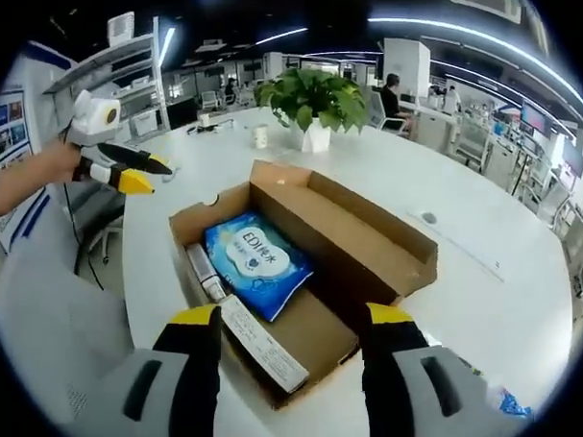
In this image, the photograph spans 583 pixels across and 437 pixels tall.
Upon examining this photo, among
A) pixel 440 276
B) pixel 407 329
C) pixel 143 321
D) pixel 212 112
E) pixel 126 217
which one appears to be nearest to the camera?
pixel 407 329

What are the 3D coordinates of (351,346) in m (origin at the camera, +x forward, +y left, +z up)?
(0.205, -0.074, -0.157)

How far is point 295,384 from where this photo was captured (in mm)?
128

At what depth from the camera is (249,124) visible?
1083mm

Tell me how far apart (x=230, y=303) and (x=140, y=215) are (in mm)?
425

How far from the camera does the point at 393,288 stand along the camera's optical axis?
0.172 m

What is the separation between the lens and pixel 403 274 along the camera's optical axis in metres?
0.208

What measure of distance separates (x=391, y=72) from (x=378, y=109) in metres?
2.978

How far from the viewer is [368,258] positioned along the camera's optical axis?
217 mm

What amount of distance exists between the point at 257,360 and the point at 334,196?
0.323 m

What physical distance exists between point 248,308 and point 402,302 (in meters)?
0.220

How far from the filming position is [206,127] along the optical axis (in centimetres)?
105.9

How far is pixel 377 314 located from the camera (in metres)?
0.087

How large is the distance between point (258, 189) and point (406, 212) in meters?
0.323

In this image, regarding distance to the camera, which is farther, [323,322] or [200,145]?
[200,145]

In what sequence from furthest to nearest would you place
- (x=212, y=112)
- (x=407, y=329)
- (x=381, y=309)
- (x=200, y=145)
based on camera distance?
(x=212, y=112), (x=200, y=145), (x=381, y=309), (x=407, y=329)

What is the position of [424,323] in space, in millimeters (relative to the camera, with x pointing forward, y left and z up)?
(213, -188, -148)

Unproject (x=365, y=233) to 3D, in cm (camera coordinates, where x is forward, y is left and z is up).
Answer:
(29.9, -11.4, -2.4)

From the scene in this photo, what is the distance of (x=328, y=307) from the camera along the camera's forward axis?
0.249 metres

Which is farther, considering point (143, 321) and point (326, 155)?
point (326, 155)

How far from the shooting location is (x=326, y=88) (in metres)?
0.496

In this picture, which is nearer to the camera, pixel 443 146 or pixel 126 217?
pixel 126 217

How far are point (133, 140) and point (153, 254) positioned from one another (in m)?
2.049
